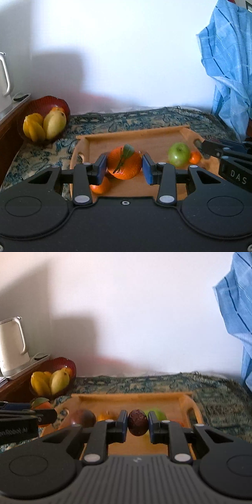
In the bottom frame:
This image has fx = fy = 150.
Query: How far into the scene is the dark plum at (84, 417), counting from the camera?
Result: 34.0 cm.
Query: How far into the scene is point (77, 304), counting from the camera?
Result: 66.4 cm.
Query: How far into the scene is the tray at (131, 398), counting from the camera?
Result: 45.8 cm.
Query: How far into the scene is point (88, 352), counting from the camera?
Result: 75.1 cm.
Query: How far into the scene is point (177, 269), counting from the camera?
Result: 50.9 cm.
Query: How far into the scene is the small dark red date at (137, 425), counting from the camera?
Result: 11.7 cm.
